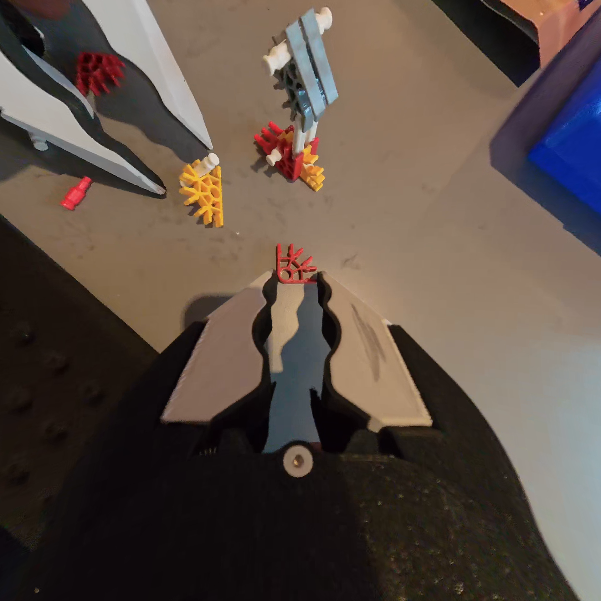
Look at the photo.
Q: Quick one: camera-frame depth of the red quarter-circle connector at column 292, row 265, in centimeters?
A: 15.5
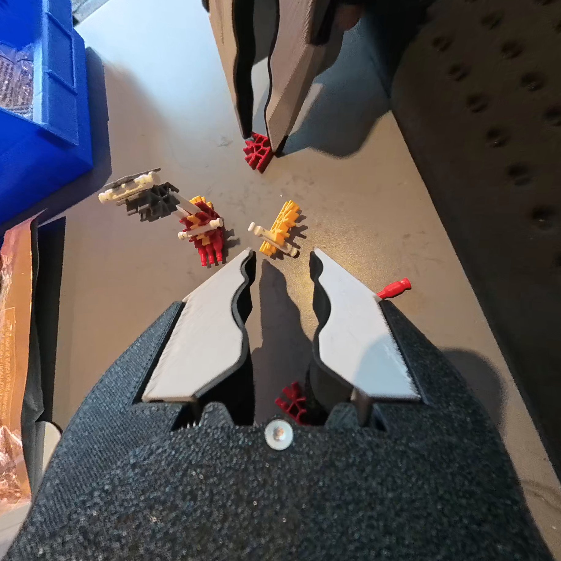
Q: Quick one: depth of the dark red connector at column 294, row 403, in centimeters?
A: 13.9
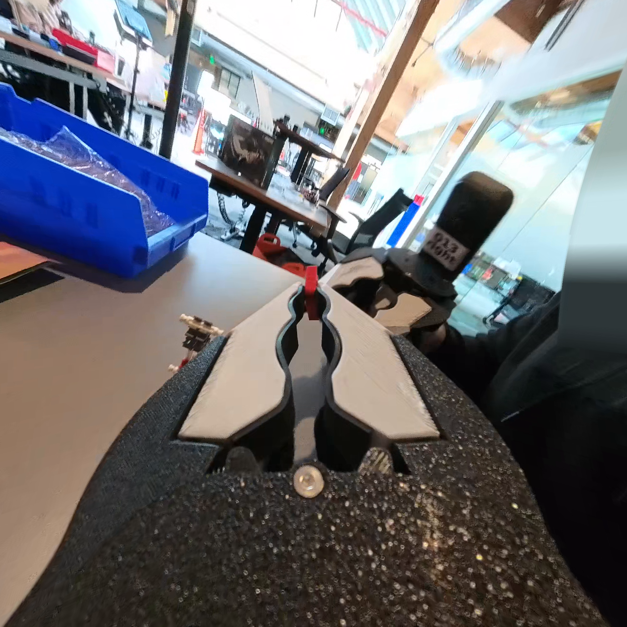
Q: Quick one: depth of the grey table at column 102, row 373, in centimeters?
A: 20.8
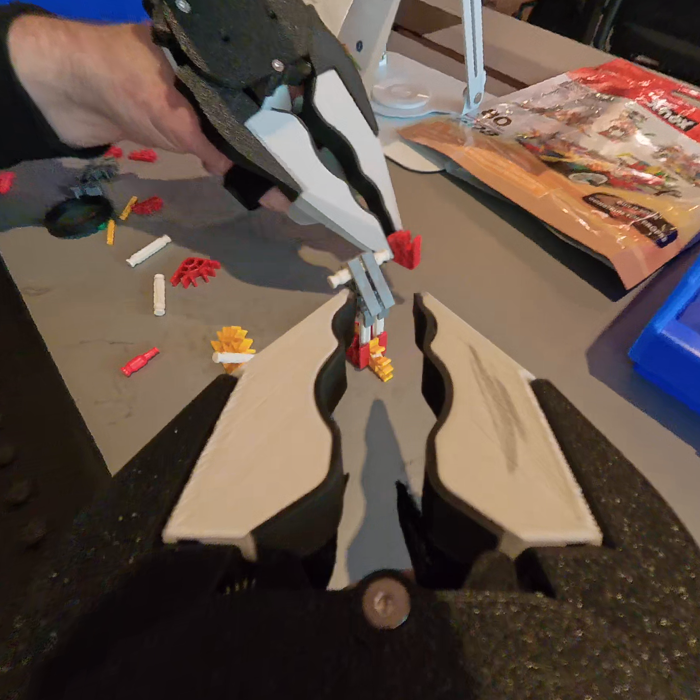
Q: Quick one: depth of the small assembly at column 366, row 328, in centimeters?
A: 21.3
